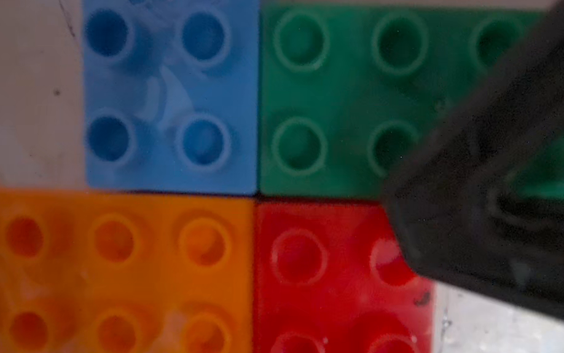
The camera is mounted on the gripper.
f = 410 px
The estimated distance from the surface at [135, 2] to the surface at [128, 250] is 4 cm.
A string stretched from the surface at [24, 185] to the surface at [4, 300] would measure 5 cm.
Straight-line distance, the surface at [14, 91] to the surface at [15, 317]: 7 cm.
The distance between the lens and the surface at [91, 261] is 8 cm.
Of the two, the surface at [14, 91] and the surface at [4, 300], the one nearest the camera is the surface at [4, 300].
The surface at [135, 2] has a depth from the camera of 8 cm.
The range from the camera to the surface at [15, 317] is 8 cm.
